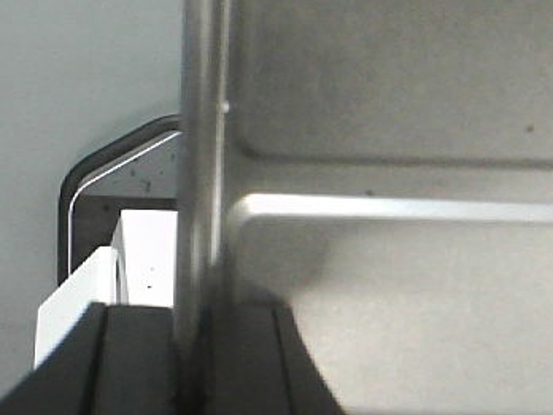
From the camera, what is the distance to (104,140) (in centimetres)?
104.7

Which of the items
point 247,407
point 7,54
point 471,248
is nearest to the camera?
point 247,407

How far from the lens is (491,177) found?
11.1 centimetres

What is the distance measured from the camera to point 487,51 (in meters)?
0.105

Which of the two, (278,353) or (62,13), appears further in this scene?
(62,13)

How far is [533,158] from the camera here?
4.39 inches

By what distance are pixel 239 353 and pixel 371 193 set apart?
0.028 meters

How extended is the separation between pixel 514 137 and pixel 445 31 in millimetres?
18

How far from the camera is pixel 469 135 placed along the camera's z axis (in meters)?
0.108

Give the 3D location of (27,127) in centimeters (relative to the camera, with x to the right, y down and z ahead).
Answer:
(-29.9, -9.6, 91.7)

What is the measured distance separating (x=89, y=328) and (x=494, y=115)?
0.204 feet

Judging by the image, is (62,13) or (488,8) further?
(62,13)

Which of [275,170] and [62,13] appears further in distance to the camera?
[62,13]

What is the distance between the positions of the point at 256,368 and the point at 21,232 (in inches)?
38.73

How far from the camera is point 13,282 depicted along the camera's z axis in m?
1.071

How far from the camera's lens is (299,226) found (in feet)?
0.352

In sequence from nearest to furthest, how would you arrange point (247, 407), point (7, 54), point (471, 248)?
1. point (247, 407)
2. point (471, 248)
3. point (7, 54)

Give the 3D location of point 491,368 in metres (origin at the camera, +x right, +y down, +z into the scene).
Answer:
(0.032, 0.024, 0.124)

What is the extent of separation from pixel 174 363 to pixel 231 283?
0.044 ft

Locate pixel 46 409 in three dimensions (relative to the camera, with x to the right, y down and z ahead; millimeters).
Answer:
(-26, 23, 87)

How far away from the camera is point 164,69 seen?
1.177 m

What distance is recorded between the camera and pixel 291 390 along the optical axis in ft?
0.318

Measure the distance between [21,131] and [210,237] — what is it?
2.850ft
